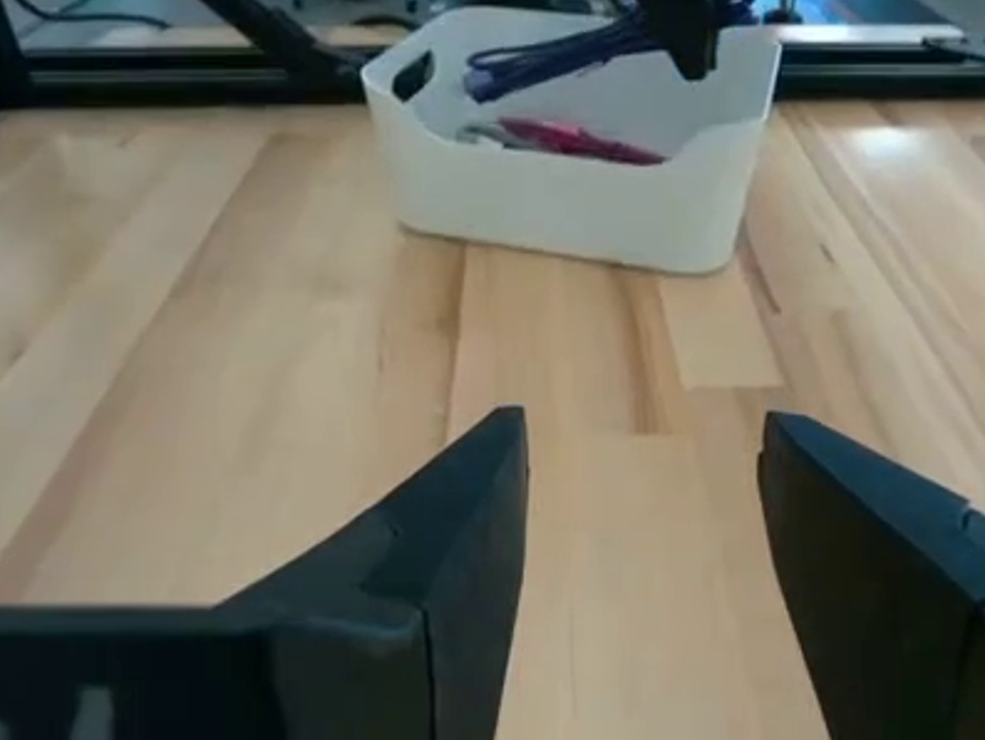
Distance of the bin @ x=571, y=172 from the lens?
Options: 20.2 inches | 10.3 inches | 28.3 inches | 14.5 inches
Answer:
14.5 inches
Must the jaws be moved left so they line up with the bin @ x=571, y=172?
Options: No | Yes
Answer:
Yes
